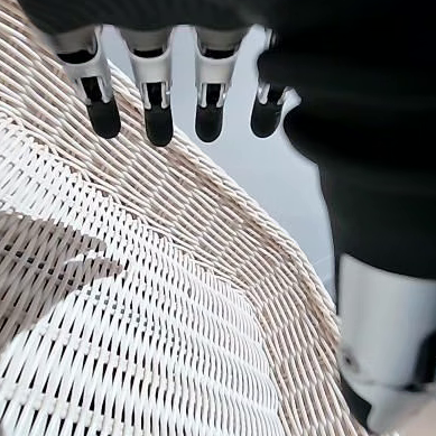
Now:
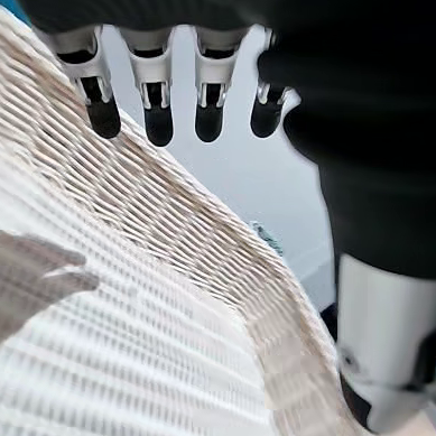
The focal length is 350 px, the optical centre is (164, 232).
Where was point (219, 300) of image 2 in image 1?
[225, 284]
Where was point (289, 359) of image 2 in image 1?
[299, 346]
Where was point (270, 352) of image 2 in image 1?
[279, 339]
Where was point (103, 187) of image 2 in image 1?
[99, 154]
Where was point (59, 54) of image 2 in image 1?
on the gripper
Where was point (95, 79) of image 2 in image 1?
on the gripper
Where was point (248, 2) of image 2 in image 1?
on the gripper
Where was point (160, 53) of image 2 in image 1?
on the gripper
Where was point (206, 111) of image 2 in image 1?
on the gripper
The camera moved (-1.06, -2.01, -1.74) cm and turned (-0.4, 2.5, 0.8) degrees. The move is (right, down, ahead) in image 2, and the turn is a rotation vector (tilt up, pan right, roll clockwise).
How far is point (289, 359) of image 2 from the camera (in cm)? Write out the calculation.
In image 1: (299, 346)
Lens distortion: small
Corrected for the turn = (299, 346) rotated by (0.4, -2.5, -0.8) degrees = (283, 340)
Disparity in y = 340 − 359 = -19 px
Pixels from centre = 340 − 232 = 108 px
Depth = (focal length × move down − pixels from centre × move ahead) / disparity = (350 × (-2.01) − 108 × (-1.74)) / (-19) = (-703.5 − (-187.92)) / (-19) = -515.58 / (-19) = 27.1 cm
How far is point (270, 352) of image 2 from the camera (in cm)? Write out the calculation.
In image 1: (279, 339)
Lens distortion: small
Corrected for the turn = (279, 339) rotated by (0.4, -2.5, -0.8) degrees = (264, 333)
Disparity in y = 333 − 352 = -19 px
Pixels from centre = 333 − 232 = 101 px
Depth = (focal length × move down − pixels from centre × move ahead) / disparity = (350 × (-2.01) − 101 × (-1.74)) / (-19) = (-703.5 − (-175.74)) / (-19) = -527.76 / (-19) = 27.8 cm
